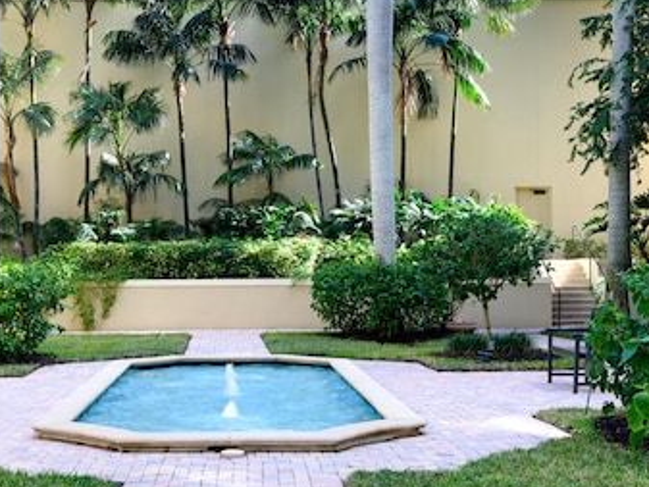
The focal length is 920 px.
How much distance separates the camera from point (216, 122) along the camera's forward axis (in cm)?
2730

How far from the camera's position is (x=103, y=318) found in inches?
793

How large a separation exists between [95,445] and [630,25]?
1181cm

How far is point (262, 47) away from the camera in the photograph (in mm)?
27365

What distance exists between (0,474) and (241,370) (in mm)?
7040

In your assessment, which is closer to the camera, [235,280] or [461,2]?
[235,280]

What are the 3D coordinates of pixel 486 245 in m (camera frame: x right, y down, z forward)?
(2.42, 0.04, 14.22)

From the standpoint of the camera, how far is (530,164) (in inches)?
1109

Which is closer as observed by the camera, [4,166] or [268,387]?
[268,387]

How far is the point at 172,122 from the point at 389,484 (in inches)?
864

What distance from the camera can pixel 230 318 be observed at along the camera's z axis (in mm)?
20547

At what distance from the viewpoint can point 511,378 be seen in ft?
39.7

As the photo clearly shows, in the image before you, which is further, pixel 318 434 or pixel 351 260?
pixel 351 260

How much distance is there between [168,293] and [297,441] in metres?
13.3

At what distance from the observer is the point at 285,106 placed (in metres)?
27.4

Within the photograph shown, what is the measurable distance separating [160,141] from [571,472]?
21758mm

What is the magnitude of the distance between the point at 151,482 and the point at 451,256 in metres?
8.93

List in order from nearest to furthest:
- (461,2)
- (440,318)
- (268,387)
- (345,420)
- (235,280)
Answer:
(345,420) → (268,387) → (440,318) → (235,280) → (461,2)

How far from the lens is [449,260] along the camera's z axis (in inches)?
572

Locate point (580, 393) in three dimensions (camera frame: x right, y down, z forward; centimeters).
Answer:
(287, 170, 1068)

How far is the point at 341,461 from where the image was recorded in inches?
280

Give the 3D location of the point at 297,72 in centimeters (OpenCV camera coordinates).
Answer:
(-82, -505, 2744)

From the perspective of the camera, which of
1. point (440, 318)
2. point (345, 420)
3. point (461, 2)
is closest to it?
point (345, 420)
